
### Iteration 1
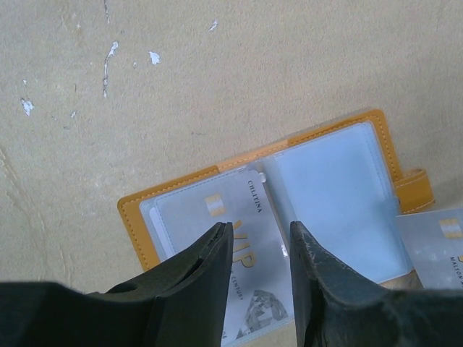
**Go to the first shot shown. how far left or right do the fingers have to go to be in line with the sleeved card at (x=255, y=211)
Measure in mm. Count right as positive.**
-4


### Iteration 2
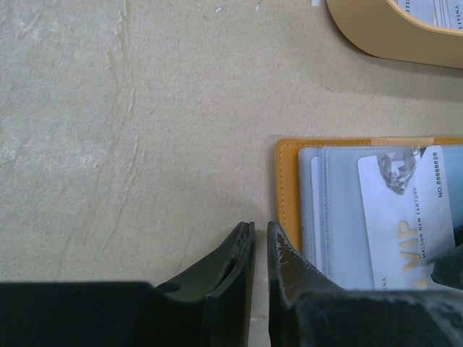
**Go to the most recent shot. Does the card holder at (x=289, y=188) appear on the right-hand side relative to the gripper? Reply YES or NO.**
YES

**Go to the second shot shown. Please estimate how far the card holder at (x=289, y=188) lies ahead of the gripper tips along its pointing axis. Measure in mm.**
18

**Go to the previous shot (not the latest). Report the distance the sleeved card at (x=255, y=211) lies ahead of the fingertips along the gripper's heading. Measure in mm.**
18

